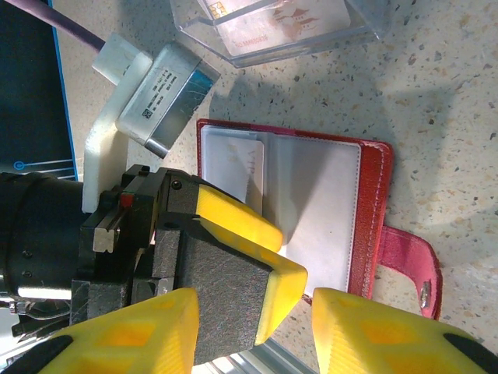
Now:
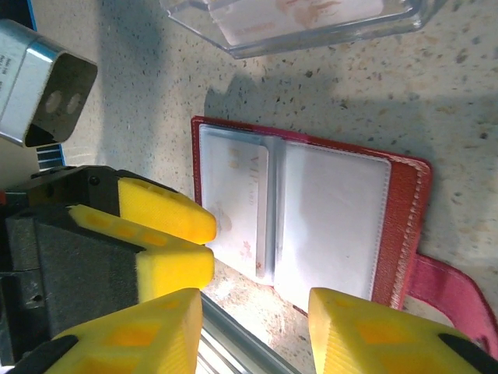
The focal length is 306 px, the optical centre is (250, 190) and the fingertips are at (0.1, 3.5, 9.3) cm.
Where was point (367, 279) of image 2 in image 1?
[346, 251]
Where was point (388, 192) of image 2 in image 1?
[360, 171]
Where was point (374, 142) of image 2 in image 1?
[349, 132]
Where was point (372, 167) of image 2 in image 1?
[346, 151]
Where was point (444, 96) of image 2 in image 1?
[401, 91]
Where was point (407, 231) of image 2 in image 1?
[375, 205]
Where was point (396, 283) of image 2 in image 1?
[368, 252]
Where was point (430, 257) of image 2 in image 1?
[396, 228]
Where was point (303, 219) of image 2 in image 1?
[293, 203]
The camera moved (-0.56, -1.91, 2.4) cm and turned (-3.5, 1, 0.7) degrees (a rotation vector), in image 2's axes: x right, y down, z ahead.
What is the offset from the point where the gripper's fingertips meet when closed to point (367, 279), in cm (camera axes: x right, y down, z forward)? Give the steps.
Match in image 1: (346, 251)
Lens distortion: small
Without the rotation = (346, 251) rotated by (3.5, -1, -0.7) degrees = (340, 230)
Parallax in y = 230 − 279 = -49 px
Pixels from centre = 230 − 190 = 40 px
Depth = (focal length × move down − pixels from centre × move ahead) / parallax = (306 × (-1.91) − 40 × 2.4) / (-49) = (-584.46 − 96) / (-49) = -680.46 / (-49) = 13.9 cm
Right of the camera = (x − centre x) × depth / focal length = (367 − 250) × 13.9 / 306 = 5.3 cm
Down from the camera = (y − centre y) × depth / focal length = (279 − 190) × 13.9 / 306 = 4.0 cm
From the fingertips = (right, down, depth) − fingertips = (5.3, 4.0, 13.9) − (0.1, 3.5, 9.3) = (5.2, 0.5, 4.6) cm
Would the fingertips close on that exact spot? no
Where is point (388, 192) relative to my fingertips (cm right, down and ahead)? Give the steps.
Match in image 1: (360, 171)
Lens distortion: small
Without the rotation = (360, 171) rotated by (3.5, -1, -0.7) degrees = (354, 151)
Parallax in y = 151 − 192 = -41 px
Pixels from centre = 151 − 190 = -39 px
Depth = (focal length × move down − pixels from centre × move ahead) / parallax = (306 × (-1.91) − (-39) × 2.4) / (-41) = (-584.46 − (-93.6)) / (-41) = -490.86 / (-41) = 12.0 cm
Right of the camera = (x − centre x) × depth / focal length = (388 − 250) × 12.0 / 306 = 5.4 cm
Down from the camera = (y − centre y) × depth / focal length = (192 − 190) × 12.0 / 306 = 0.1 cm
From the fingertips = (right, down, depth) − fingertips = (5.4, 0.1, 12.0) − (0.1, 3.5, 9.3) = (5.3, -3.4, 2.7) cm
Would the fingertips close on that exact spot? no
